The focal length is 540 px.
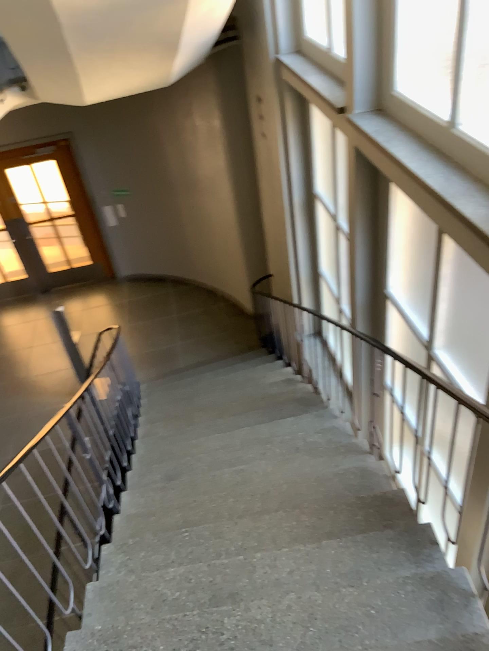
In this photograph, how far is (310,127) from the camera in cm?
420

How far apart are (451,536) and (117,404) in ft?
8.62

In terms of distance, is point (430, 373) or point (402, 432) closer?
point (430, 373)

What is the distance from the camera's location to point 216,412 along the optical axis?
4.80 meters

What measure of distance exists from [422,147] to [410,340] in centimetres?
120

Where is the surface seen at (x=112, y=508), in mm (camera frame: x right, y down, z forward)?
(-783, 1136, 3244)

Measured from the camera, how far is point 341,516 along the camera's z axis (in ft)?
9.09

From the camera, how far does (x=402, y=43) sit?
8.69 ft

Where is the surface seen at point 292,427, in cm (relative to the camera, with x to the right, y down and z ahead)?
(38, 83, 416)

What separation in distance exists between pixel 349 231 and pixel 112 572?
2352 mm

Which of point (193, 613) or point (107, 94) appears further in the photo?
point (107, 94)

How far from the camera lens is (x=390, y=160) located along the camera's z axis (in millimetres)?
2496

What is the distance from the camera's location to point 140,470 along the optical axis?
3.85 meters

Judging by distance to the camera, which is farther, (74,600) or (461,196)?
(74,600)

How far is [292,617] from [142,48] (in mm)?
3548

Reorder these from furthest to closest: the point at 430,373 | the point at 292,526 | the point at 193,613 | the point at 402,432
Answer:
1. the point at 402,432
2. the point at 430,373
3. the point at 292,526
4. the point at 193,613

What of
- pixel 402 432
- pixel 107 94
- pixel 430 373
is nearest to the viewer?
pixel 430 373

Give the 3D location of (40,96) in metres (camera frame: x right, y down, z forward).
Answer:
(-1.66, -1.82, 4.46)

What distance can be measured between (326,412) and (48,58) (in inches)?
128

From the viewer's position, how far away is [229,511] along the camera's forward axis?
3.01 m

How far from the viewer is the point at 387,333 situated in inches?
143

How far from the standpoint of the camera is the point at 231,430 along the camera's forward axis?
14.2 feet

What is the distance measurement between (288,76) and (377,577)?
3.36 m
